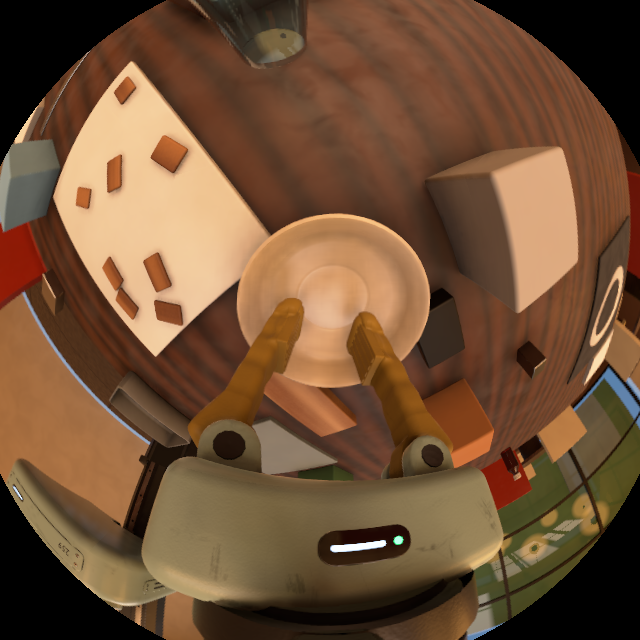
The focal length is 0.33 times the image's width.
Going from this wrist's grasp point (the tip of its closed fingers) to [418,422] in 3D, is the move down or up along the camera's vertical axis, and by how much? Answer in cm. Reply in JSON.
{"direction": "down", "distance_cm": 3.6}

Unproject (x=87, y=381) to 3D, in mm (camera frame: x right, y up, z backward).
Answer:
(-3165, -837, -1565)

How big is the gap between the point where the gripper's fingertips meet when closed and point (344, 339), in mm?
34

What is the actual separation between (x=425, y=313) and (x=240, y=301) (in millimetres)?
113

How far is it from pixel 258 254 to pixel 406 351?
113mm

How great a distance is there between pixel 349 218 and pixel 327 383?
114mm

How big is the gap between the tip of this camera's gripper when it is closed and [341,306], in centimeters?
2.5

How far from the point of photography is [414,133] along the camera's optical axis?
94 millimetres

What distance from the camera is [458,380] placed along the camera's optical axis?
0.684 feet

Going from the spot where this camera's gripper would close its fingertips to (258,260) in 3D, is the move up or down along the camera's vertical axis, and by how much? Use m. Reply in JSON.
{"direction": "up", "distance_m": 0.036}

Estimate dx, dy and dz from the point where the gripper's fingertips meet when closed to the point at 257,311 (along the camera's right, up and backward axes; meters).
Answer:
(-0.046, 0.009, -0.002)

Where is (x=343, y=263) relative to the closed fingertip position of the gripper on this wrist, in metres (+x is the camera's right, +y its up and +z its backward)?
(0.011, 0.041, 0.000)

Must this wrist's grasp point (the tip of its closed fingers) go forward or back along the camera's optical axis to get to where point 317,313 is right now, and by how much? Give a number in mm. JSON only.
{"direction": "forward", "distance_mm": 21}

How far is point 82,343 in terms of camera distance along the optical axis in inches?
48.03

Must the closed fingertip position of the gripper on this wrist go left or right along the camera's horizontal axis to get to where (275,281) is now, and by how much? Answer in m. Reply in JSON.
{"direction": "left", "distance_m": 0.033}

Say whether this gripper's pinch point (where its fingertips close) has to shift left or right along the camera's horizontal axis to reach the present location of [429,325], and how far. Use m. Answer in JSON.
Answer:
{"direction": "right", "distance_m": 0.079}

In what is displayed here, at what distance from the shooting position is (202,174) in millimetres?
101

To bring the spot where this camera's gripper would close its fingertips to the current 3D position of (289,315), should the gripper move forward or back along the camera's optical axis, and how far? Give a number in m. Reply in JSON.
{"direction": "back", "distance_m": 0.020}

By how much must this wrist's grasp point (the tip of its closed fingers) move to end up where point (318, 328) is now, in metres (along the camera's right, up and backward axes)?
(-0.005, -0.003, -0.026)

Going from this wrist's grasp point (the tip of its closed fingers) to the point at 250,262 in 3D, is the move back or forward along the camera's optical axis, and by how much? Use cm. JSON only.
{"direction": "back", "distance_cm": 2.8}
